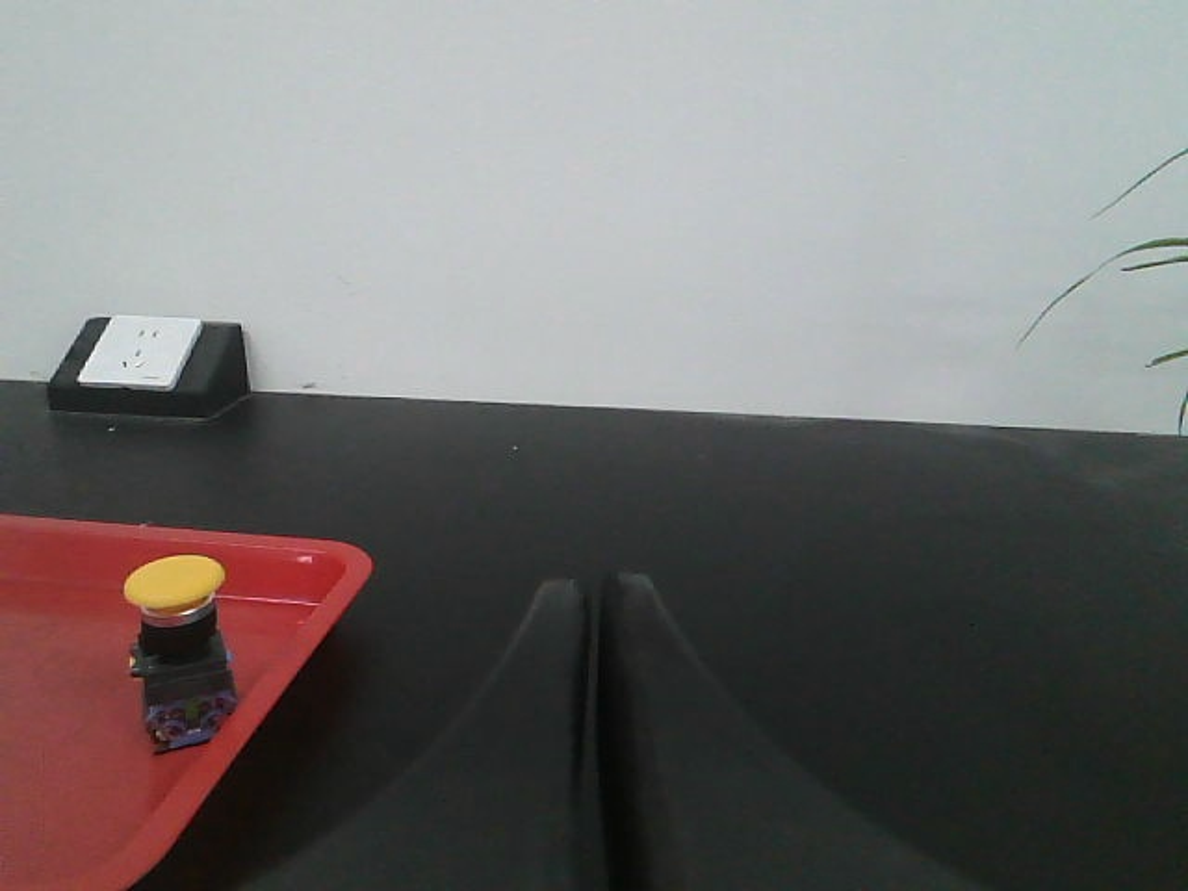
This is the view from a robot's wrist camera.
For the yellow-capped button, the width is 1.5 inches.
